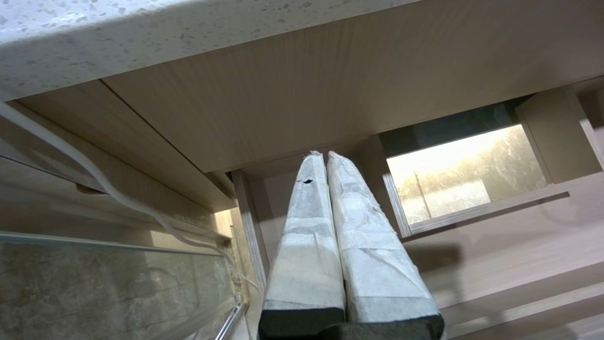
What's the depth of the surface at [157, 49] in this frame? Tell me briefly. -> Looks like 0.166 m.
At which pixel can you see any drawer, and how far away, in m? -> [507, 247], 0.676 m
